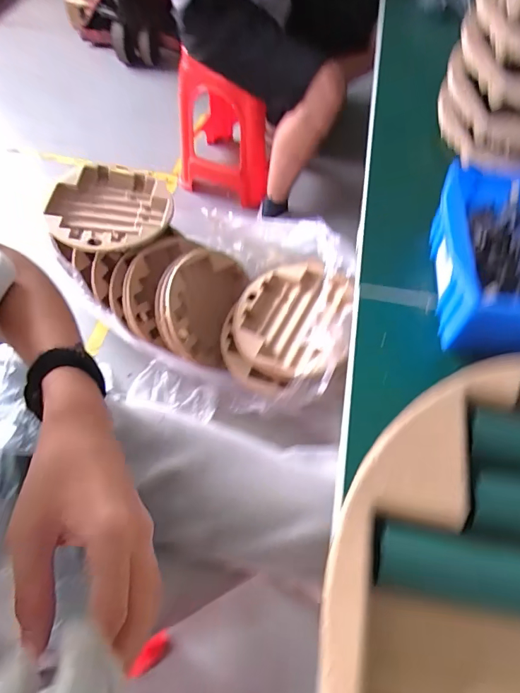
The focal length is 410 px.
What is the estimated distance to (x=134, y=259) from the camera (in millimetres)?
1013

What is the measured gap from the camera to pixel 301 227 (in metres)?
1.157

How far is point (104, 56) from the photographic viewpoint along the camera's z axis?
6.230 ft

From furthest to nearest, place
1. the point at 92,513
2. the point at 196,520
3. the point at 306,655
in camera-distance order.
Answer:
the point at 306,655 → the point at 196,520 → the point at 92,513

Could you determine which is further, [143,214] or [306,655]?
[143,214]

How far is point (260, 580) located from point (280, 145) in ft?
3.431

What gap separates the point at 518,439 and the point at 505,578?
0.238 ft

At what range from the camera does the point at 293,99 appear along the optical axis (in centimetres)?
100.5

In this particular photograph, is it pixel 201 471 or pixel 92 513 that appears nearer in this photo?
pixel 92 513

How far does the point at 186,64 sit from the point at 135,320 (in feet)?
2.550

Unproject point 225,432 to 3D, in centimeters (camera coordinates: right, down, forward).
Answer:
(-4.1, 10.1, 47.6)

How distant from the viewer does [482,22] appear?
0.461 meters

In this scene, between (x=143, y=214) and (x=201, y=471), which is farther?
(x=143, y=214)

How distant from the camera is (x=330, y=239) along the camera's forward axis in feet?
3.524

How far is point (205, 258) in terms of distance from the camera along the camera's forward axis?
102.1 cm

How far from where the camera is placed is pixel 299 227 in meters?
1.158

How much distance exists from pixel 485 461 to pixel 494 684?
10.1cm

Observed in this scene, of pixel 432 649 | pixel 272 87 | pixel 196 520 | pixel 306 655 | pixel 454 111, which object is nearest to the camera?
pixel 432 649

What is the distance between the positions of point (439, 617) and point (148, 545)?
16.6cm

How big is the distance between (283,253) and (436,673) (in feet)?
3.405

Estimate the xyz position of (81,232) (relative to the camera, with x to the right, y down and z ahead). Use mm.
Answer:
(-430, -275, 987)

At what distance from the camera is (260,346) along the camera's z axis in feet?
3.175

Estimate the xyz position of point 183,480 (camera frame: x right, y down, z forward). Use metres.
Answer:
(-0.077, 0.134, 0.410)
